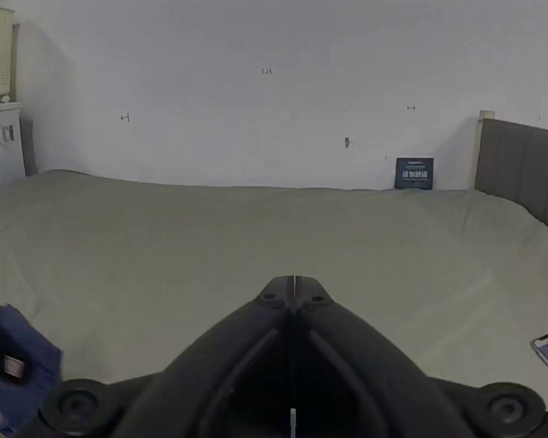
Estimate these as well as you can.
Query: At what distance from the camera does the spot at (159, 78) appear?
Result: 116.5 cm
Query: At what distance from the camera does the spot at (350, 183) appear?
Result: 128.1 cm
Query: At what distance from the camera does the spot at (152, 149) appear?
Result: 128.5 cm
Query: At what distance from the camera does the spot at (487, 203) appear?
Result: 92.9 cm
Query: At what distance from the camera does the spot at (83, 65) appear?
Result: 116.2 cm
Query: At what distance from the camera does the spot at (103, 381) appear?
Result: 37.3 cm
